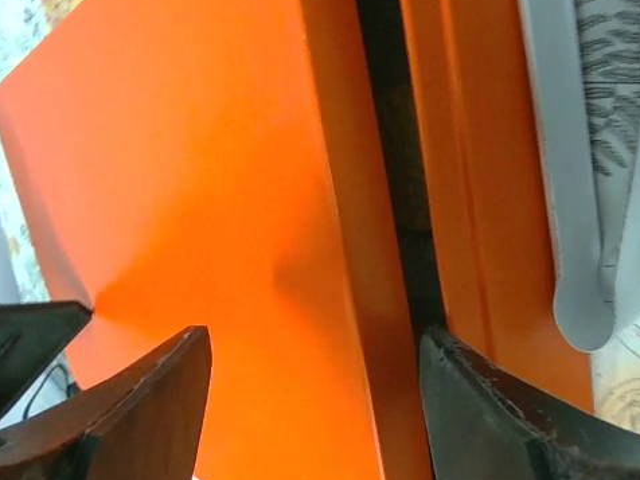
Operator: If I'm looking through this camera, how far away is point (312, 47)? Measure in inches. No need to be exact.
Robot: 5 inches
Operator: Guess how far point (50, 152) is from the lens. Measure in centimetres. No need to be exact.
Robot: 29 centimetres
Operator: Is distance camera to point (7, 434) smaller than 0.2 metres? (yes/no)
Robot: Yes
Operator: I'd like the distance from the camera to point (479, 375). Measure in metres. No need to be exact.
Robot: 0.10 metres
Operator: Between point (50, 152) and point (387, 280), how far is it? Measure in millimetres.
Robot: 216 millimetres
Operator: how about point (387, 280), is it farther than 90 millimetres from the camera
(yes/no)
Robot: Yes
